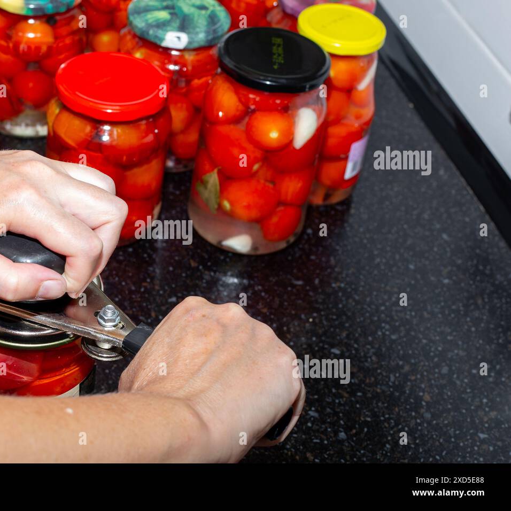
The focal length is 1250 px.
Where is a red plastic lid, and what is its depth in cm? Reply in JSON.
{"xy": [112, 86], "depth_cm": 93.7}
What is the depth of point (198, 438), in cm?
68.1
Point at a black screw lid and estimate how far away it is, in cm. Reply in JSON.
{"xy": [273, 60], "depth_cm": 93.5}
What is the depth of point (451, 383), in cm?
90.4
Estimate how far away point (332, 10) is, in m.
1.022
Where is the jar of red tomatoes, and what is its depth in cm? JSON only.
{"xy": [258, 141], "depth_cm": 95.0}
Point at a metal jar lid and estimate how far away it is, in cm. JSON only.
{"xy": [5, 323], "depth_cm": 74.6}
